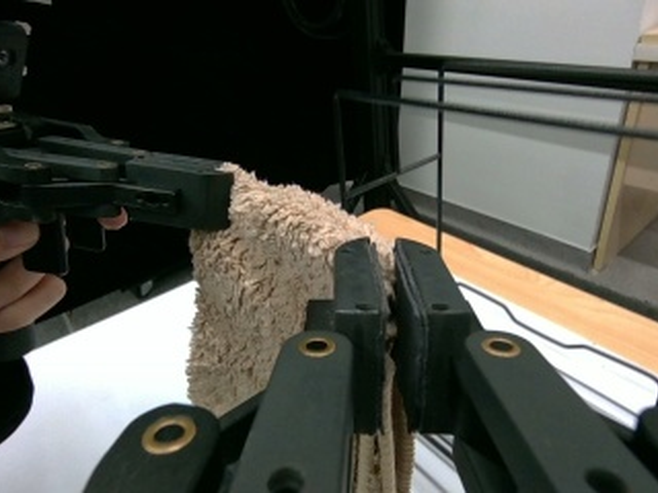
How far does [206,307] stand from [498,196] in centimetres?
161.4

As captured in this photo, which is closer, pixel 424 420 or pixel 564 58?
pixel 424 420

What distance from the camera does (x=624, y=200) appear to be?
1376 millimetres

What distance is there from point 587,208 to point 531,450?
5.170 feet

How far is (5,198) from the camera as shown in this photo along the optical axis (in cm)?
16.4

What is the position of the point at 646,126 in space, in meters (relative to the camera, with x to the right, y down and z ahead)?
(0.887, -0.336, 1.207)

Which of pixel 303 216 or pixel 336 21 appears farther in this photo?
pixel 336 21

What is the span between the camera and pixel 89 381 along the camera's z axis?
0.457 meters

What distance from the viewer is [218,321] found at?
0.627ft

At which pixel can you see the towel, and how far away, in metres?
(264, 278), 0.170 metres

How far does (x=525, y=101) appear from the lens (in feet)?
4.620

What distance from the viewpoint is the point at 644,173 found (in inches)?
49.67

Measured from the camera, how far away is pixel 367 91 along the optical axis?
150.3 cm

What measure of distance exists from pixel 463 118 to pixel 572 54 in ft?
1.444

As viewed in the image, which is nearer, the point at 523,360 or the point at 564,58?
the point at 523,360

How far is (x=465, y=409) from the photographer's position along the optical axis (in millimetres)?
71

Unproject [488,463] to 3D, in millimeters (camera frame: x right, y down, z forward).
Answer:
(24, 32, 65)

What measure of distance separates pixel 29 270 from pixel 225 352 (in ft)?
0.290
